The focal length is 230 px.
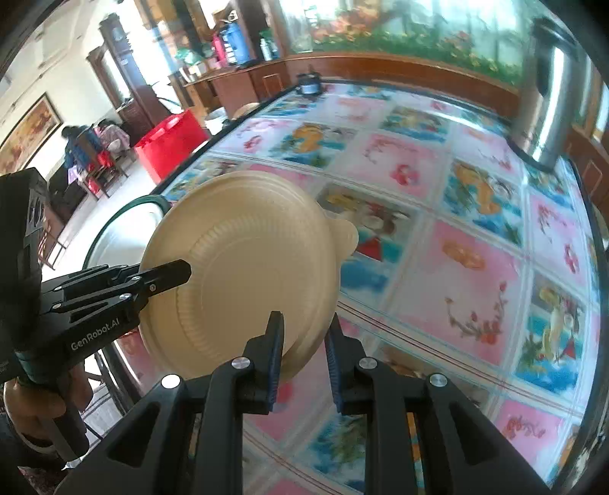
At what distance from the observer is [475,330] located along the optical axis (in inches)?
6.56

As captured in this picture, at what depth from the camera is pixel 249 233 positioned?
6.77 inches

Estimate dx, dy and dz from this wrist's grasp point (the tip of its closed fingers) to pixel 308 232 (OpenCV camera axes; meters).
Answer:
(0.002, -0.051, 0.003)

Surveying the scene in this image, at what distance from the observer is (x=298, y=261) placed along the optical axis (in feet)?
0.49

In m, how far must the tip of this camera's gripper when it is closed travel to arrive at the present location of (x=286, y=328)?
0.02

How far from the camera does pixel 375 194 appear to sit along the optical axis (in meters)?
0.27

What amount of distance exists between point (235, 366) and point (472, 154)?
426 mm

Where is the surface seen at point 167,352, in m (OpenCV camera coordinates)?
(-0.094, 0.066, 0.134)

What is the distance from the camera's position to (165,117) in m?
2.76

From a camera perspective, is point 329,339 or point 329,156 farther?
point 329,156

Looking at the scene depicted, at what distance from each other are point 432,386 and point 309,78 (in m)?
0.62

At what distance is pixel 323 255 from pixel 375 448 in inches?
3.46

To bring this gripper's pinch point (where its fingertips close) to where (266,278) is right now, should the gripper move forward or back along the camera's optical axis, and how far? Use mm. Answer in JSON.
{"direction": "forward", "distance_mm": 33}

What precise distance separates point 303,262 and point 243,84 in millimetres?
1611

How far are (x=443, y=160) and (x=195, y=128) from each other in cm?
74.9

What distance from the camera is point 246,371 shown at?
0.07 metres

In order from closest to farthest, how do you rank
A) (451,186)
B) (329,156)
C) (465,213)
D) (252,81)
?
1. (465,213)
2. (451,186)
3. (329,156)
4. (252,81)

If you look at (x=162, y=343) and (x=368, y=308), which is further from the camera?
(x=368, y=308)

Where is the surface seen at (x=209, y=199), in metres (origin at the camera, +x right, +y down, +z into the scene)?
(-0.070, -0.044, 0.163)

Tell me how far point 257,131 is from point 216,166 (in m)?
0.12

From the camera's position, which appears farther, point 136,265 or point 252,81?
point 252,81

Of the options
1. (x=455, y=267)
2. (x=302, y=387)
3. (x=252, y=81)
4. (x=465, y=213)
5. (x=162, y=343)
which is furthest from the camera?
(x=252, y=81)

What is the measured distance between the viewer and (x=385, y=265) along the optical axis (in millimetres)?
223

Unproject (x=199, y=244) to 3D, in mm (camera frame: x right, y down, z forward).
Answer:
(-82, -10, 175)

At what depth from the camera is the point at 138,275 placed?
132 mm

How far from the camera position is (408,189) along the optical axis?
0.27 m

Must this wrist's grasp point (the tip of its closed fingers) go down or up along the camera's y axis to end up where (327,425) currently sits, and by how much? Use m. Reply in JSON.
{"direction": "down", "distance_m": 0.100}
